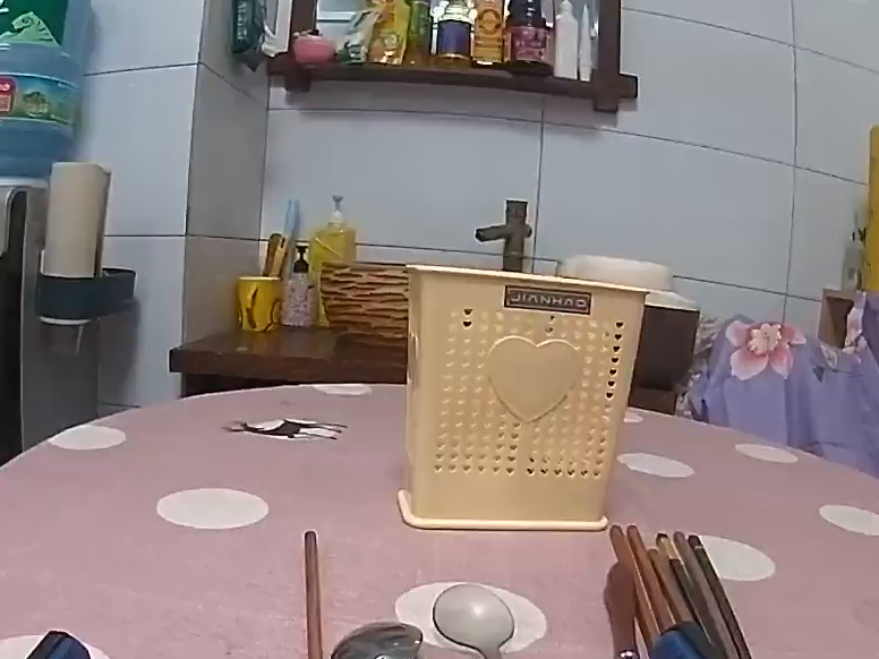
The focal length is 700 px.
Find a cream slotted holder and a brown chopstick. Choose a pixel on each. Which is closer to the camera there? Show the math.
Cream slotted holder: at (517, 362), depth ≈ 39.2 cm
Brown chopstick: at (315, 627), depth ≈ 29.4 cm
Compare the depths: 29.4 < 39.2
Answer: brown chopstick
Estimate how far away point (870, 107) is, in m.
1.19
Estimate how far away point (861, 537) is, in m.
0.42
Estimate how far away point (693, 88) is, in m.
1.26
